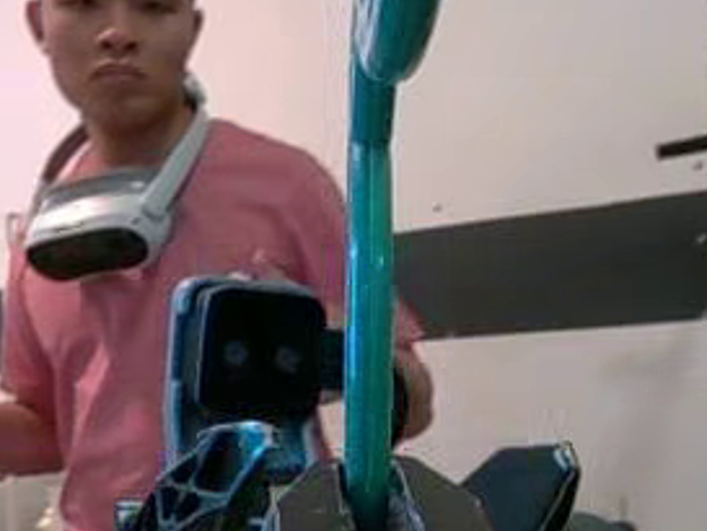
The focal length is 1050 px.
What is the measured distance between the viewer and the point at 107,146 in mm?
1019

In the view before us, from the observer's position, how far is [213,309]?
12.13 inches

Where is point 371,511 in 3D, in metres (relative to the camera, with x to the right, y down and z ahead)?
(0.002, 0.022, 0.094)

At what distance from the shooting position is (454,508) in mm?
89

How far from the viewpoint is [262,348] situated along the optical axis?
316mm

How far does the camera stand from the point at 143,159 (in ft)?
3.346

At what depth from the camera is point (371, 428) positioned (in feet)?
0.319

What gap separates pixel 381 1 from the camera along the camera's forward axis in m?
0.084

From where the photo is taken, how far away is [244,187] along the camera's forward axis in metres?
0.997

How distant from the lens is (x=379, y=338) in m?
0.099
